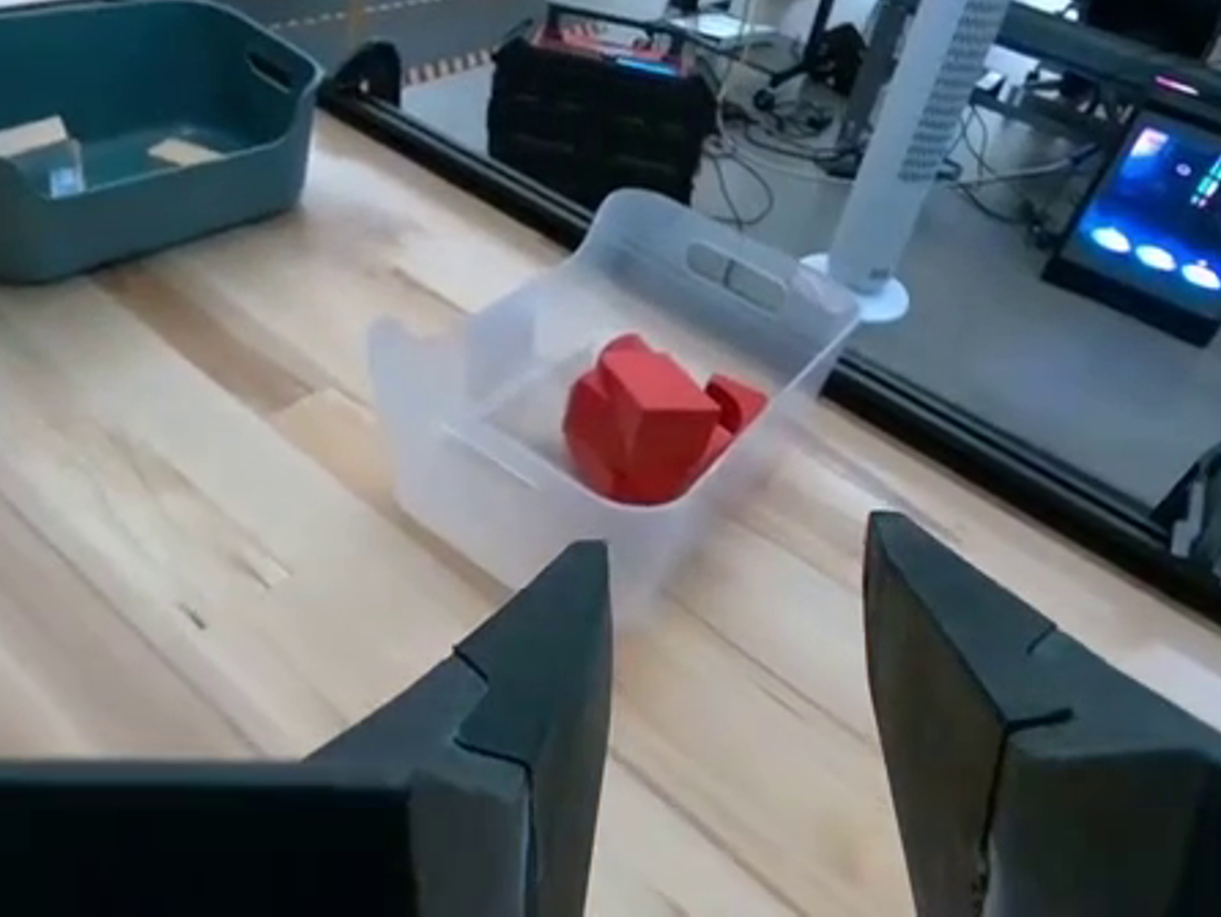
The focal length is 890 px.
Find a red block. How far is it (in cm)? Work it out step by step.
Position in the image: (666, 411)
Opposite edges: (616, 424), (719, 405)
Apparent size = √((719 − 616)² + (424 − 405)²) = 105 px
Actual size ≈ 4.0 cm
Distance = focal length × actual size / apparent size = 890 × 4.0 / 105 = 33.9 cm
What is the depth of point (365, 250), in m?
0.52
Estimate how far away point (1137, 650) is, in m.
0.39
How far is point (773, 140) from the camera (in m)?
2.96
